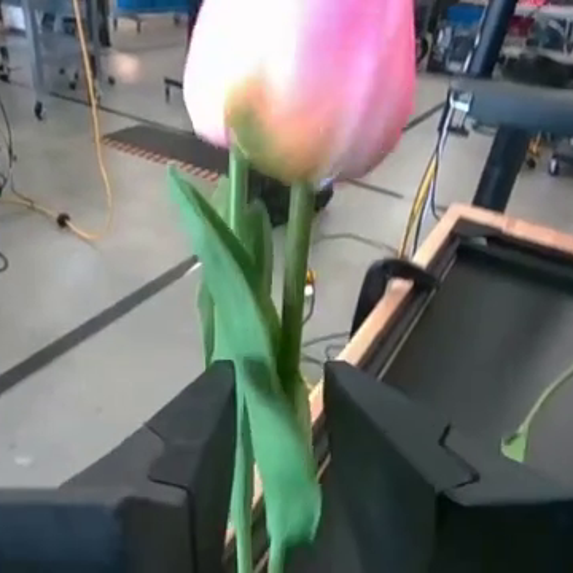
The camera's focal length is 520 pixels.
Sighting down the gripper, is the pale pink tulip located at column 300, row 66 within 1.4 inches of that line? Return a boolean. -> False
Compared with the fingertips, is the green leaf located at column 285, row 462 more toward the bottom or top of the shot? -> Bottom
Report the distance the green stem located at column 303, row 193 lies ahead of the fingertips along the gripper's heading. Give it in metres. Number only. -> 0.013
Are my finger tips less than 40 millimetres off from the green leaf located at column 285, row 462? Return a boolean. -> True
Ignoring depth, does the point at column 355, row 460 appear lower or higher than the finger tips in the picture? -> Lower
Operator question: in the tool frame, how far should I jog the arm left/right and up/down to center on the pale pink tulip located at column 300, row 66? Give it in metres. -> 0.002 to the right, then 0.062 up
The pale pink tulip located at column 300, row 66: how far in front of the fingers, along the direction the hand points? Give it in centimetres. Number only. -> 0.6
